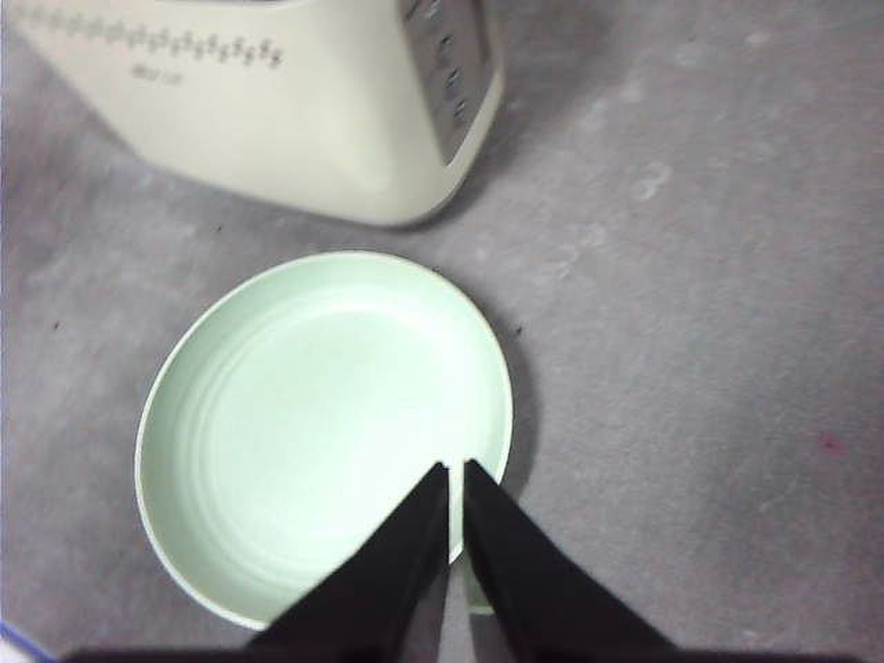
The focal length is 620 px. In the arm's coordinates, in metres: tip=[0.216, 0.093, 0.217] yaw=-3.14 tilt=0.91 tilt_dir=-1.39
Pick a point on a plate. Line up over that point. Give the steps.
Plate: pixel (318, 428)
Spot straight below the gripper: (545, 599)
Error right in the picture ≈ -0.117 m
Error up in the picture ≈ 0.086 m
Picture right, in the arm's axes = (cos(yaw), sin(yaw)) = (cos(-3.14), sin(-3.14)) = (-1.000, -0.002)
Picture up, in the arm's axes = (-sin(yaw), cos(yaw)) = (0.002, -1.000)
Move = error right · picture right + error up · picture up = -0.117 · (-1.000, -0.002) + 0.086 · (0.002, -1.000) = (0.117, -0.086) m
New position = tip + move = (0.216, 0.093) + (0.117, -0.086) = (0.333, 0.007) m
Length of the move = √(0.117² + (-0.086)²) = 0.145 m
Lined up before the move (within 0.02 m)? 0.145 ≥ 0.02, so no
